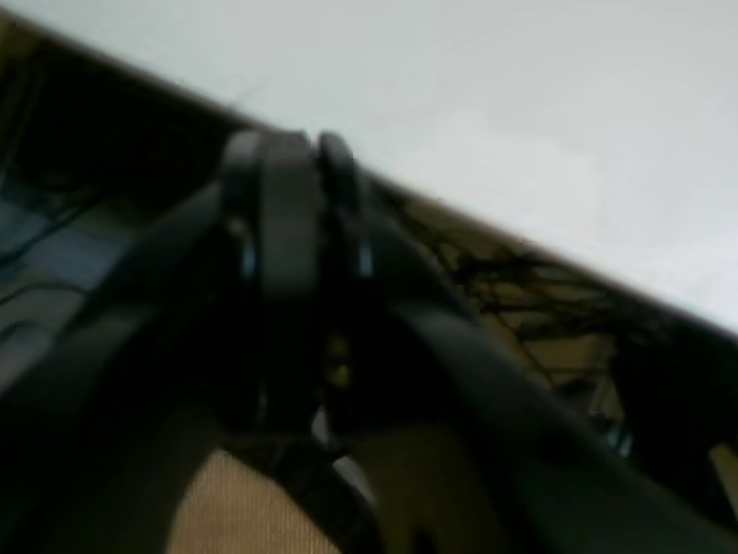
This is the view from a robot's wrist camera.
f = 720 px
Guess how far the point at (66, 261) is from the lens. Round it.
The camera is 84 centimetres from the point at (66, 261).
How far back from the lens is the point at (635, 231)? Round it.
Around 19 centimetres.
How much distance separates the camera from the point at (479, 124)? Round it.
Close to 19 centimetres.
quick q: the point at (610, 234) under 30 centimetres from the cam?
Yep
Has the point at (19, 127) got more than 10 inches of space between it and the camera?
Yep
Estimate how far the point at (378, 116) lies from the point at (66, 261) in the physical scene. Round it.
~75 centimetres
